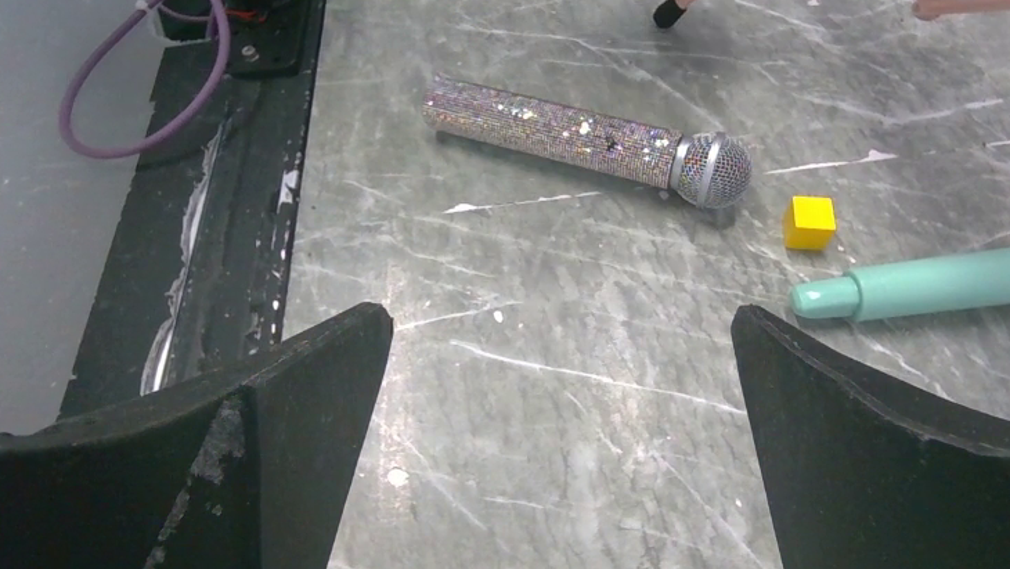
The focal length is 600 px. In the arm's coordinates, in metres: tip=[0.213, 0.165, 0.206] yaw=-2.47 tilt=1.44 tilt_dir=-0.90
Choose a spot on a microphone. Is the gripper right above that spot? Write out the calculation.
Microphone: at (696, 165)
Where the gripper would land: (573, 485)
Gap right in the image ≈ 0.078 m
Gap up in the image ≈ 0.181 m
Image right, in the arm's axes = (cos(yaw), sin(yaw)) = (cos(-2.47), sin(-2.47)) = (-0.783, -0.622)
Image up, in the arm's axes = (-sin(yaw), cos(yaw)) = (0.622, -0.783)
Move = gap right × image right + gap up × image up = 0.078 × (-0.783, -0.622) + 0.181 × (0.622, -0.783) = (0.052, -0.190) m
Target = tip + move = (0.213, 0.165) + (0.052, -0.190) = (0.265, -0.025) m
Length of the move = √(0.052² + (-0.190)²) = 0.197 m
Lined up (within 0.02 m)? 0.197 ≥ 0.02, so no
